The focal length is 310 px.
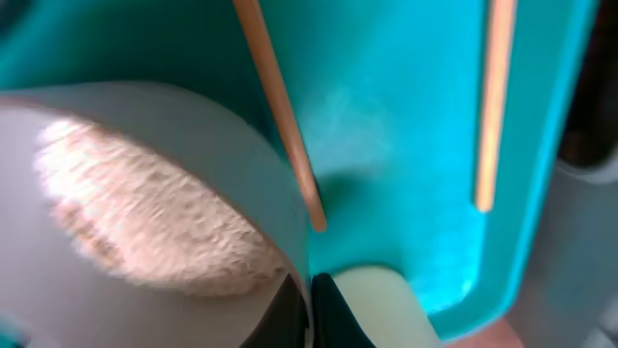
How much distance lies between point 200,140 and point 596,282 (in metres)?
0.174

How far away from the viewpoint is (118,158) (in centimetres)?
12.2

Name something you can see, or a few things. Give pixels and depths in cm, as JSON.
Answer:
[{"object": "greyish-white bowl", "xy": [145, 290], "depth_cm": 14.0}, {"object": "small white cup", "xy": [379, 302], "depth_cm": 15.6}]

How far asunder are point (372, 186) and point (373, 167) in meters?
0.010

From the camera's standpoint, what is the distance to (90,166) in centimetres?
11.9

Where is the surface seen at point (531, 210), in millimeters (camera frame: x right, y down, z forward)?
(100, 16, 141)

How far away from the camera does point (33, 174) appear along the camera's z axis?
0.110 m

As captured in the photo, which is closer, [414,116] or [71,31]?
[71,31]

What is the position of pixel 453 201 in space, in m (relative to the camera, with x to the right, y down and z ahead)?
(0.070, 0.013, 0.155)

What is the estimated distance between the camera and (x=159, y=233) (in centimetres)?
13.8

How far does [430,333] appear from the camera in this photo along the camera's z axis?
151 mm

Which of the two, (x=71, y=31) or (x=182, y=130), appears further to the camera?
(x=71, y=31)

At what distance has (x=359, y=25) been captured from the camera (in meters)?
0.103

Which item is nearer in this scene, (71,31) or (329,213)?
(71,31)

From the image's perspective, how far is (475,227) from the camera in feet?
0.548

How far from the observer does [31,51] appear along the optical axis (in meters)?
0.099

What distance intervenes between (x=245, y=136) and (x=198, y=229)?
0.064 metres

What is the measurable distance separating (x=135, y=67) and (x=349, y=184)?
0.094m
